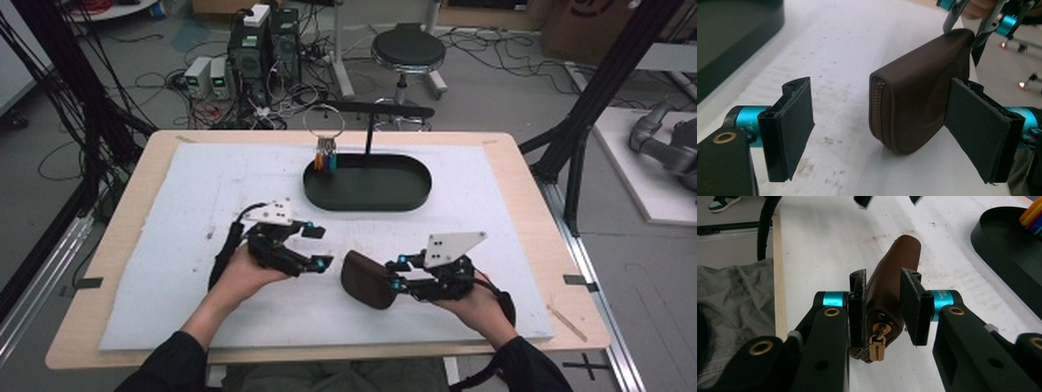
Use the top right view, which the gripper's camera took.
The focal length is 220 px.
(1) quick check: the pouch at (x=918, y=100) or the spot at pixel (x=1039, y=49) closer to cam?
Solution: The pouch at (x=918, y=100) is closest.
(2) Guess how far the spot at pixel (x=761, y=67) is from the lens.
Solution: The spot at pixel (x=761, y=67) sits about 234 millimetres away.
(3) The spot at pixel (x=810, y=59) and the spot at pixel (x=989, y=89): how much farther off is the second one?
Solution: Roughly 1204 millimetres.
